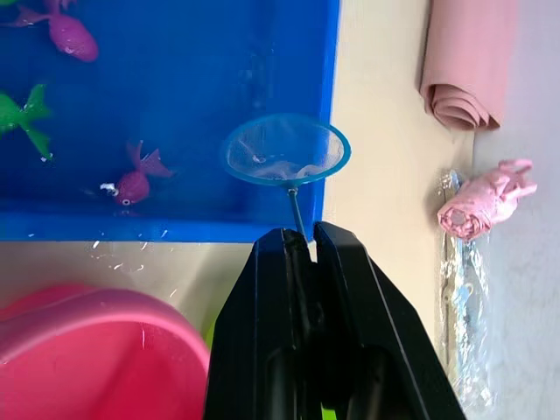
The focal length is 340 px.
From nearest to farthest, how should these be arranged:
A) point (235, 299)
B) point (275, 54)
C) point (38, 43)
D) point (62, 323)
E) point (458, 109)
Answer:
point (235, 299)
point (62, 323)
point (38, 43)
point (275, 54)
point (458, 109)

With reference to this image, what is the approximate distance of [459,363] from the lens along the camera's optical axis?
542 mm

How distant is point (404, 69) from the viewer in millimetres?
441

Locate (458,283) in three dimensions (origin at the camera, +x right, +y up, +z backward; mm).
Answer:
(273, -117, -524)

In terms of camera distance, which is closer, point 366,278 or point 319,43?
point 366,278

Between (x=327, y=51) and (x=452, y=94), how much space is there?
0.310 m

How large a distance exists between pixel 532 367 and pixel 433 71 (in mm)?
477

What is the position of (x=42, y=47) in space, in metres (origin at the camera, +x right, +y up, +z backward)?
(-0.122, 0.082, -0.175)

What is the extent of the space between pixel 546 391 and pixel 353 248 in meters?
0.653

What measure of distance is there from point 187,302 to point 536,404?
0.593 m

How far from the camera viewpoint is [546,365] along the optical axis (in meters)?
0.519

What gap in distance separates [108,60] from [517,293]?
62.9cm

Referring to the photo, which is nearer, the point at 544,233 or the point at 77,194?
the point at 77,194

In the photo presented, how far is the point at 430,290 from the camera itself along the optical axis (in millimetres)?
493

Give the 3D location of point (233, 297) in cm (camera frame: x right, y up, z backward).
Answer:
(-0.9, -1.7, -6.5)

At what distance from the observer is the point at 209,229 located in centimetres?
18.1

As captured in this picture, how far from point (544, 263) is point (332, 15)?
51.4 cm

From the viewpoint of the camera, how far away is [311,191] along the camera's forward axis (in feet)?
0.716

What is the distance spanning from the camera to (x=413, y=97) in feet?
1.495

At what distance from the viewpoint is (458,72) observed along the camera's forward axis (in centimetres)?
45.0

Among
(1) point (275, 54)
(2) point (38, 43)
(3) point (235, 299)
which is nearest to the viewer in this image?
(3) point (235, 299)

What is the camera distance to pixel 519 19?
555 mm
